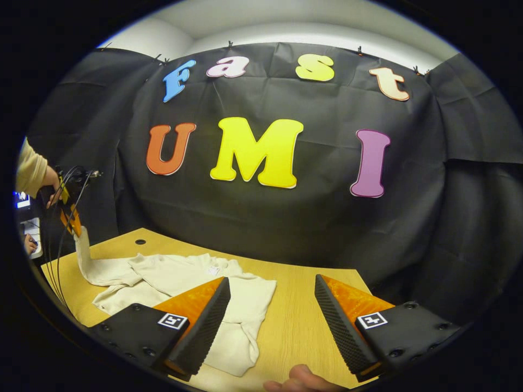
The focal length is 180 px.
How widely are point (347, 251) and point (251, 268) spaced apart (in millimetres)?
409

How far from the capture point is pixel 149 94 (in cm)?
72.6

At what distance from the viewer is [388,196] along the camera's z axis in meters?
0.568

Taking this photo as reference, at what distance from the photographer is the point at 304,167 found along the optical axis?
2.063ft

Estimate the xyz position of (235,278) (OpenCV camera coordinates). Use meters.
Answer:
(-0.093, 0.313, 0.517)

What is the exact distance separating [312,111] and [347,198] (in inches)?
16.56

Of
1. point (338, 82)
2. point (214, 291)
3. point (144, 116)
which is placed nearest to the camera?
point (214, 291)

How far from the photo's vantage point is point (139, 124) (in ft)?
2.456

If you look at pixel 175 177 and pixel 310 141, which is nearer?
pixel 310 141

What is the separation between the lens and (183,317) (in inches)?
2.66

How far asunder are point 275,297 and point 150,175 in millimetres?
855

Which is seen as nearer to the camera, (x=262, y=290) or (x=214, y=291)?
(x=214, y=291)

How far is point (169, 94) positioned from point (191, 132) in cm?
39.3

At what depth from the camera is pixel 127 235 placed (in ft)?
2.281

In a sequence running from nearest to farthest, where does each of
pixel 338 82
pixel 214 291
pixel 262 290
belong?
pixel 214 291 → pixel 262 290 → pixel 338 82

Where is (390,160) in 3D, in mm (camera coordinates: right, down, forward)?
(517, -170, 546)

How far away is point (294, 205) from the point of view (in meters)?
0.650

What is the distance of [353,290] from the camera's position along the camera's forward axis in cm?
10.0

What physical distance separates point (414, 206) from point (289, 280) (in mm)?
632

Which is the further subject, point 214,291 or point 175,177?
point 175,177

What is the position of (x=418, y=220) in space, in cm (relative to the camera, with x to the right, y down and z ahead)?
(69.0, 11.7, 52.9)

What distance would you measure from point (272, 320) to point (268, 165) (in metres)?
0.587

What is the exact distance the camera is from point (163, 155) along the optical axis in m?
0.756
